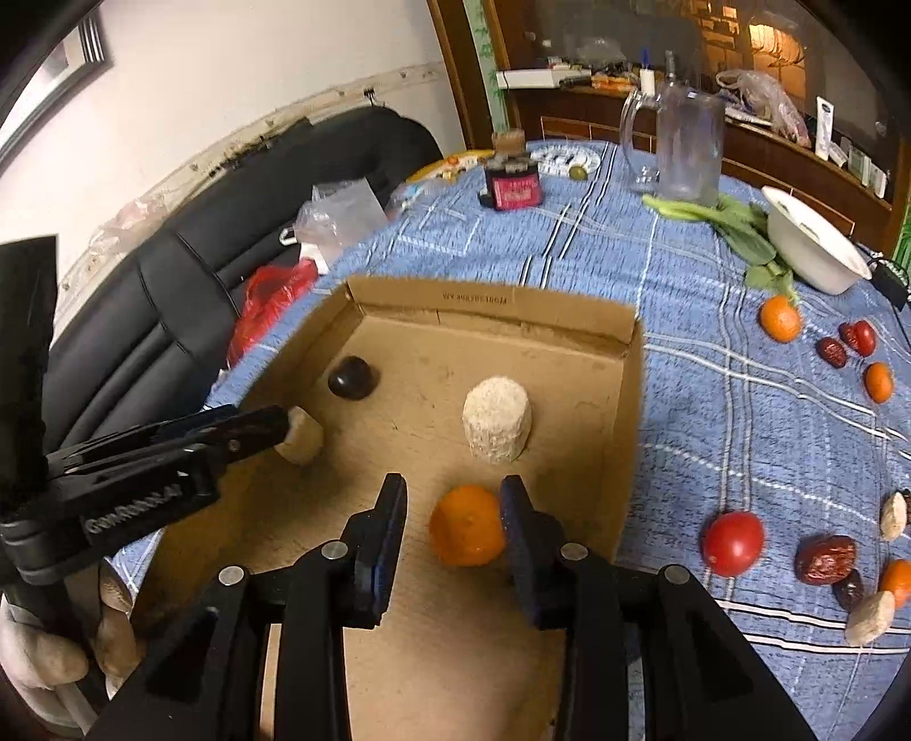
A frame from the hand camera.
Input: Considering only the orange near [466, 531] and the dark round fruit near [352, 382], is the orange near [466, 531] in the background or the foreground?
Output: the foreground
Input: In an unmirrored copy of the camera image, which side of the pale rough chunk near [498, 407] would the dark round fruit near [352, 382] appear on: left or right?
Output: left
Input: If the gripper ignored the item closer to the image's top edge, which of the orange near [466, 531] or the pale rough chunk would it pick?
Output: the orange
